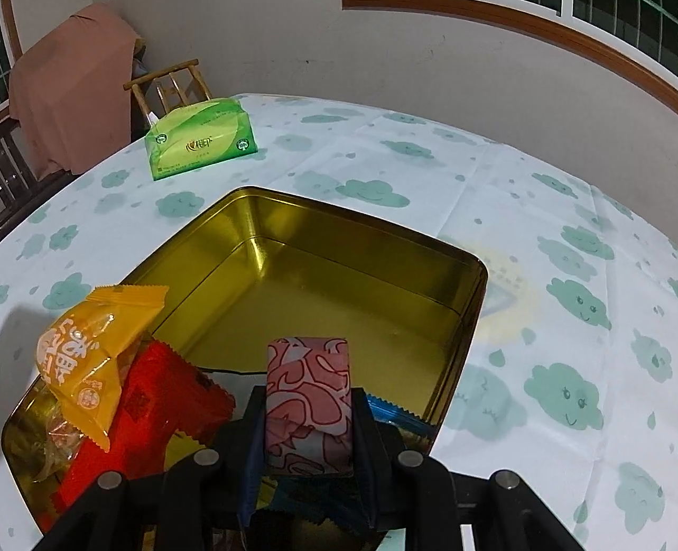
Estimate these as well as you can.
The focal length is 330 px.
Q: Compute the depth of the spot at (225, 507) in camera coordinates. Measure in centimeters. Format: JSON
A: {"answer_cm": 5.7}
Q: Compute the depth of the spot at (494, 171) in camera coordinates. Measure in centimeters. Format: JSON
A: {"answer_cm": 35.3}
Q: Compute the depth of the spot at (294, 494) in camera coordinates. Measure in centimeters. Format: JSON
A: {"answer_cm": 10.1}
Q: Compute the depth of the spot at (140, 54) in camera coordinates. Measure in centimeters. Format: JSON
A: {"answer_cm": 150.0}
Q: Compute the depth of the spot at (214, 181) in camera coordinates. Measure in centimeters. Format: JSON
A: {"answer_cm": 33.4}
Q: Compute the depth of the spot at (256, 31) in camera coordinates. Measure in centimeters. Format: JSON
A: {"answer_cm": 113.1}
